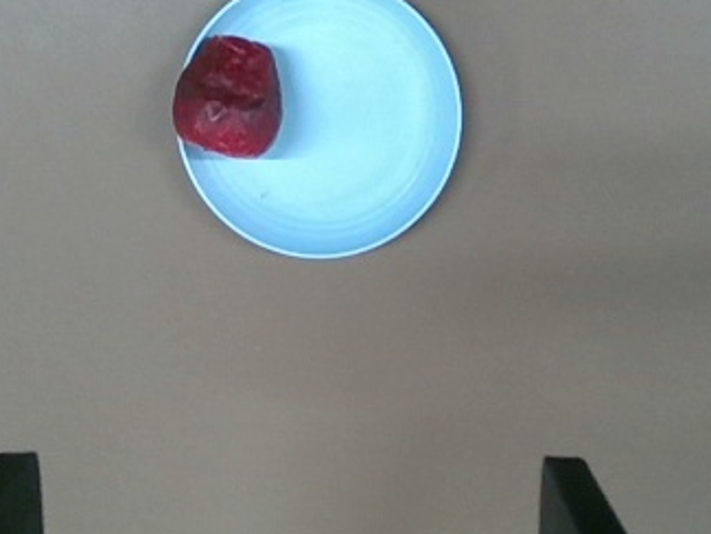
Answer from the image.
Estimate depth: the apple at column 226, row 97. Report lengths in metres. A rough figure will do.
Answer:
Maybe 0.54 metres.
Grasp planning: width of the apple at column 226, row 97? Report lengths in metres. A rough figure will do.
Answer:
My estimate is 0.07 metres.
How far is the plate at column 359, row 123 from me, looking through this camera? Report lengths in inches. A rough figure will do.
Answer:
I'd say 24 inches.
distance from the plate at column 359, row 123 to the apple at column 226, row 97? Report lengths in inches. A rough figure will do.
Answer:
It comes to 4 inches.
